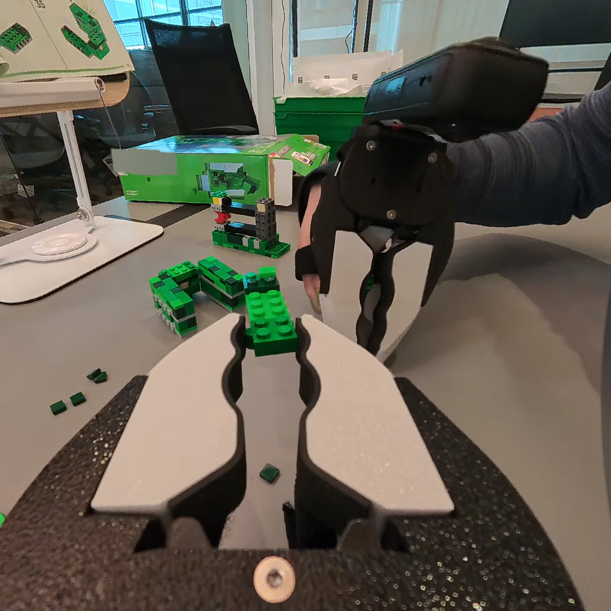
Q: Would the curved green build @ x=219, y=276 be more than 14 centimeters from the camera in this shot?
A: Yes.
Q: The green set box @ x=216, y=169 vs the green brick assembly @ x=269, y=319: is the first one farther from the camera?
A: Yes.
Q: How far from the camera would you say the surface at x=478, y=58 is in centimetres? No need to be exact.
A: 15 centimeters.
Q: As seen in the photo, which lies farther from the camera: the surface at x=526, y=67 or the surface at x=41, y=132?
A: The surface at x=41, y=132.
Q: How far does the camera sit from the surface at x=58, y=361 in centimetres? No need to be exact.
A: 24 centimeters.
